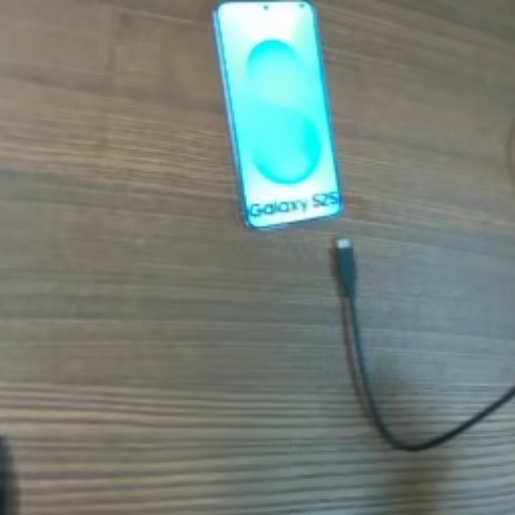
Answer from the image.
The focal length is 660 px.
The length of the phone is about 14.3 centimeters.
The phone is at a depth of 42.1 centimeters.
